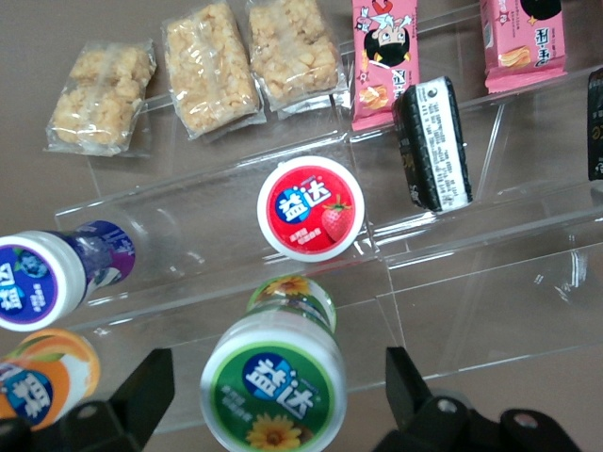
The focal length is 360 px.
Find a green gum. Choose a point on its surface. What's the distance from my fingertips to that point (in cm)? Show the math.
Where the fingertips would meet: pixel (282, 351), depth ~ 15.5 cm
Green gum: pixel (272, 382), depth ~ 12.9 cm
Forward = object depth - fingertip depth = 12.9 - 15.5 = -2.6 cm
Right of the fingertips ~ -0.2 cm
Down from the fingertips ~ 0.3 cm
Total distance = sqrt(forward**2 + right**2 + down**2) = sqrt((-2.6)**2 + (-0.2)**2 + 0.3**2) = 2.6 cm
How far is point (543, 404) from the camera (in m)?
0.36
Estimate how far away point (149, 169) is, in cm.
35.6
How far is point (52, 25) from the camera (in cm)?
34.5
